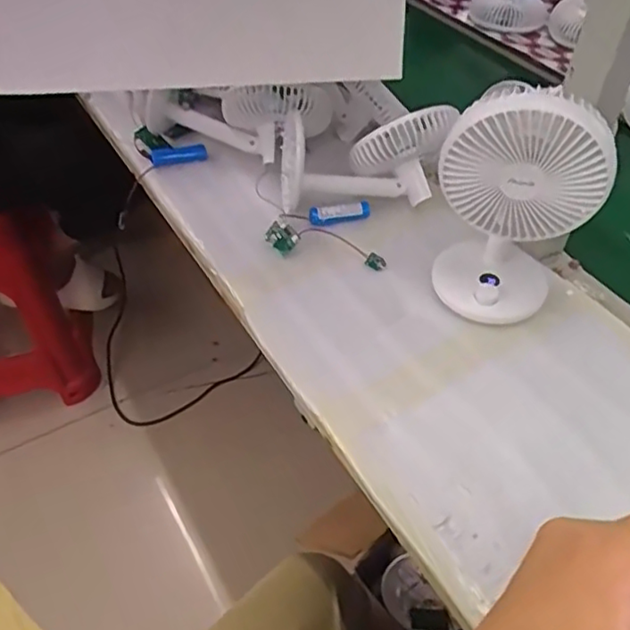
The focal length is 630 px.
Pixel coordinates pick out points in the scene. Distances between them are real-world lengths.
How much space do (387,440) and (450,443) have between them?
0.055m

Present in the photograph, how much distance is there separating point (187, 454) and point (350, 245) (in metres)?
1.021

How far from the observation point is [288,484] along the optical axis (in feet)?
5.177

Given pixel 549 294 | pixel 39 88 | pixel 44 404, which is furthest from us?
pixel 44 404

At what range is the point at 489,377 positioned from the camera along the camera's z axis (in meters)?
0.531

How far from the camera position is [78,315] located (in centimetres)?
157.0

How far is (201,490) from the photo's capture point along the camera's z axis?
1575mm

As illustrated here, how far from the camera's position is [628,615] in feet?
0.720

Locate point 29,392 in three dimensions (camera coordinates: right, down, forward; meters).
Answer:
(-0.652, 0.177, 1.449)

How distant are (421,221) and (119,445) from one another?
3.573ft

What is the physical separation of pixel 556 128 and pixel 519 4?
29.01 inches

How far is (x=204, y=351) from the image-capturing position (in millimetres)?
1561

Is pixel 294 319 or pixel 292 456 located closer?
pixel 294 319

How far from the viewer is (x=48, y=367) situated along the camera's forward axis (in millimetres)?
1465

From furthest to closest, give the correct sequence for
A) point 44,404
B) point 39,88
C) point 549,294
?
point 44,404, point 549,294, point 39,88

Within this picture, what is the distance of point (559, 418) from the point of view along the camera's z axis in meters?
0.510

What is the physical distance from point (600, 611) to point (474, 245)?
459mm

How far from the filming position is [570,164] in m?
0.467

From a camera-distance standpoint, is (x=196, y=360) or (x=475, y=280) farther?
(x=196, y=360)

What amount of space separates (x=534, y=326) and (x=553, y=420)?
0.384ft

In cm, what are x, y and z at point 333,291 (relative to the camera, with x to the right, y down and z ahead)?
(1.9, -2.4, 65.5)

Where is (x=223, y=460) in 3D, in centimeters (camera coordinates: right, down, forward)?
(-22.6, 36.0, 156.4)

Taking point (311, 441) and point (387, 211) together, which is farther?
point (311, 441)
